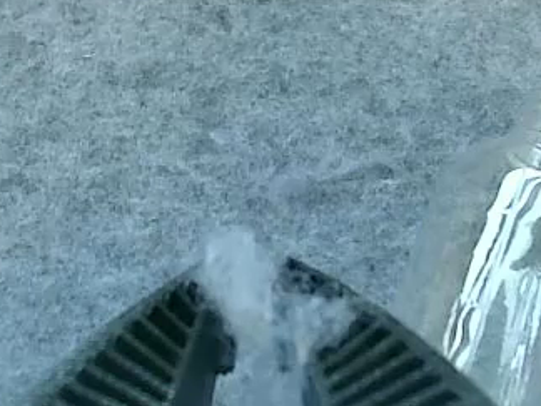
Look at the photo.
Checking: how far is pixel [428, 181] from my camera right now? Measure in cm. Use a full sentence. Along the camera's viewing axis, pixel [428, 181] is 17.9 centimetres out.
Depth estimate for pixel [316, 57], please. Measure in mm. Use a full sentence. The distance from the camera to pixel [316, 57] is 197 millimetres.
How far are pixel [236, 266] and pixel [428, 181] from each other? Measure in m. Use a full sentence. The vector from pixel [236, 266] to pixel [428, 181] has a length of 0.075 metres.
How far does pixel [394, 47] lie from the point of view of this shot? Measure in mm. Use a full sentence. The distance between the lens and pixel [394, 47] is 198 millimetres.
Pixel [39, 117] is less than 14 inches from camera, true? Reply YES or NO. YES
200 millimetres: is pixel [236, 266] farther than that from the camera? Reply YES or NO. NO
